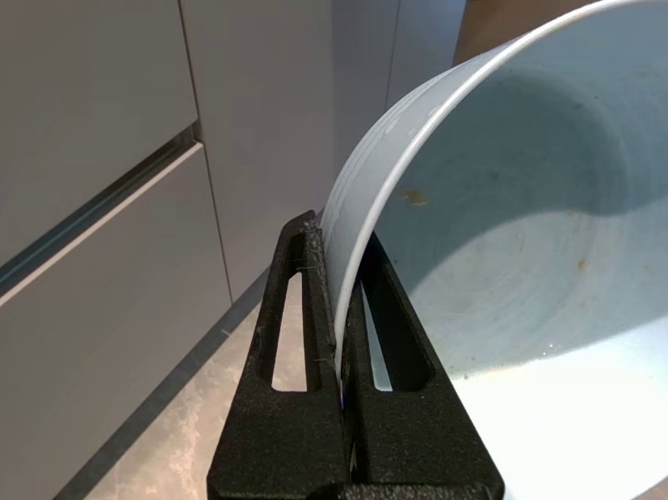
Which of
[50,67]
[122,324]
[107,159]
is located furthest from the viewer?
[122,324]

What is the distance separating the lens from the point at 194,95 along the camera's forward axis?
1.779ft

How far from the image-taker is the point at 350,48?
2.617 feet

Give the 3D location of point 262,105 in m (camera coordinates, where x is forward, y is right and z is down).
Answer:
(0.657, -0.091, -0.180)

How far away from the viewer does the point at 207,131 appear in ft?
1.917

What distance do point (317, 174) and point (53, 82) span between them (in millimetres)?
524

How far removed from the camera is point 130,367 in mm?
633

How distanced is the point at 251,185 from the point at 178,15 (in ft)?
0.889

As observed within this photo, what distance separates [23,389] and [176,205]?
248 mm

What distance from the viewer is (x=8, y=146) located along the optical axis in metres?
0.381

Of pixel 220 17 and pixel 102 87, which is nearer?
pixel 102 87

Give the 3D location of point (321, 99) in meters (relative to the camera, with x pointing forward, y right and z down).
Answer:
(0.783, -0.021, -0.220)

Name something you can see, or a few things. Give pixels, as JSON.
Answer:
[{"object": "dish", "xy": [570, 241]}]

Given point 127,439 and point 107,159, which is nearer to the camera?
point 107,159

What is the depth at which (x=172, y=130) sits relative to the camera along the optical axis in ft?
1.743

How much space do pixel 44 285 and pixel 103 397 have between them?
0.682 feet

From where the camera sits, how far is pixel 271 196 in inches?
30.63

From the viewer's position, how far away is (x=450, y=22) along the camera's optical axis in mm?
1117
